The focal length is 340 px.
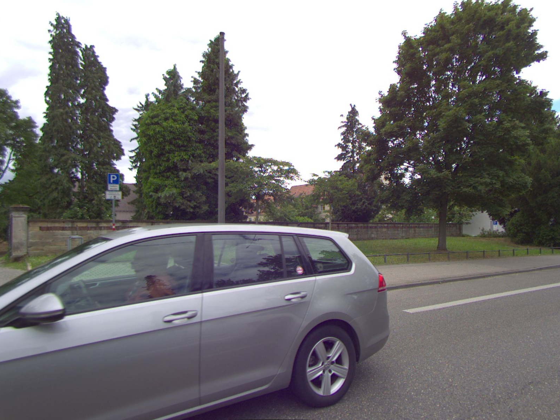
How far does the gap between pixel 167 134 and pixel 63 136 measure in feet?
57.4

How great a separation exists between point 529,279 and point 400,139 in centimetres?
893

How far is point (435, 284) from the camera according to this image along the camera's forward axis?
9225mm

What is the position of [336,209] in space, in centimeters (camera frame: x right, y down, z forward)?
(422, -2, 2597)

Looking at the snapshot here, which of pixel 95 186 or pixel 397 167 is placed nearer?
pixel 397 167

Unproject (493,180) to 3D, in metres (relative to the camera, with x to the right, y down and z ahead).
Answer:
(8.95, -1.18, 14.63)

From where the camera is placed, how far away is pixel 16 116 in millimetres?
33694

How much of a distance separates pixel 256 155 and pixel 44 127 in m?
24.0

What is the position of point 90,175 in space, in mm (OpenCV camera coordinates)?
(-19386, -3345, 34939)

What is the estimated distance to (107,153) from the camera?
32.3 m

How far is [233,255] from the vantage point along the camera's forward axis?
297cm

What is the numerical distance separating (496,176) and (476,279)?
6844 mm

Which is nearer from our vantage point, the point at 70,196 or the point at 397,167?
the point at 397,167

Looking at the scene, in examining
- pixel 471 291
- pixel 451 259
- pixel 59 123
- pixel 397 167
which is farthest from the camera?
pixel 59 123

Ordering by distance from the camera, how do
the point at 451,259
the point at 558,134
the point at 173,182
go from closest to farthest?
the point at 451,259
the point at 173,182
the point at 558,134

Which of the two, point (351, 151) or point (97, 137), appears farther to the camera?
point (97, 137)

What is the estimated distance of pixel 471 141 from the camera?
14.8 meters

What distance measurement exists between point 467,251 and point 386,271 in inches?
644

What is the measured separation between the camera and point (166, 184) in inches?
677

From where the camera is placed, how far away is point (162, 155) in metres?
17.5

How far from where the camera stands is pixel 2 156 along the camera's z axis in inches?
1224

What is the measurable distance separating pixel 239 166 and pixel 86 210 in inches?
898

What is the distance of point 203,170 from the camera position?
17.4 metres
